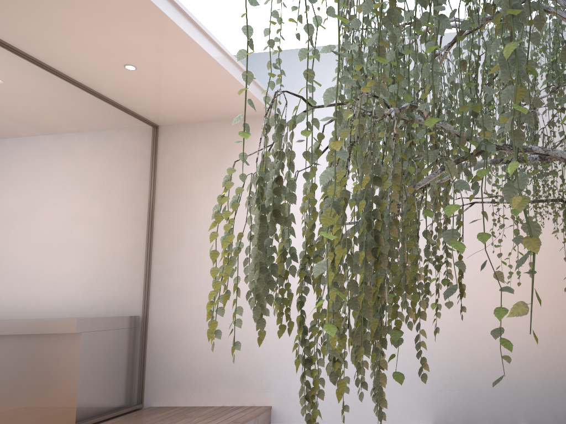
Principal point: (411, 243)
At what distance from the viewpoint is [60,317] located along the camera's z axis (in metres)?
3.16

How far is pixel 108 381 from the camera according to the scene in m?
3.56

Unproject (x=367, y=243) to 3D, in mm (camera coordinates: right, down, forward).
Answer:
(-79, 1, 793)

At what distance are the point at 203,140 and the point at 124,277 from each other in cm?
133

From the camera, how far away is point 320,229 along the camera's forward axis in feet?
3.67

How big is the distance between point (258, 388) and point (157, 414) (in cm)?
76

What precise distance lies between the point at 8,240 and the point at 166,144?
1.62m

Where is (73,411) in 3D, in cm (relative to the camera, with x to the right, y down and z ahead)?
(-235, 117, 324)

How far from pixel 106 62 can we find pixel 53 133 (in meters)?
0.60

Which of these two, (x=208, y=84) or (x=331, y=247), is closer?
(x=331, y=247)

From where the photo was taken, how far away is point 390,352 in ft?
12.1

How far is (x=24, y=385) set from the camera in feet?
9.48

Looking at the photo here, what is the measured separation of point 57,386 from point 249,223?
120 inches

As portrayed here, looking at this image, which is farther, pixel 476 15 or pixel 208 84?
pixel 208 84

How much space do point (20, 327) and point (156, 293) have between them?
1.16 m

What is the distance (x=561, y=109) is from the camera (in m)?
1.85

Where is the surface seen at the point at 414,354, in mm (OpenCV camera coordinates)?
(20, 880, 3671)

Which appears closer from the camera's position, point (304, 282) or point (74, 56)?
point (304, 282)

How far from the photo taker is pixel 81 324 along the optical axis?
3.33m

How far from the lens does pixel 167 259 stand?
4039mm

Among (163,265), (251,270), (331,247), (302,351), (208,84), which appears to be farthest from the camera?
(163,265)

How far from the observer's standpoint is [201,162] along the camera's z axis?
411cm

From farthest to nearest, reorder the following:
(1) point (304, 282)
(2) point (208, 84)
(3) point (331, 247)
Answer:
(2) point (208, 84), (1) point (304, 282), (3) point (331, 247)
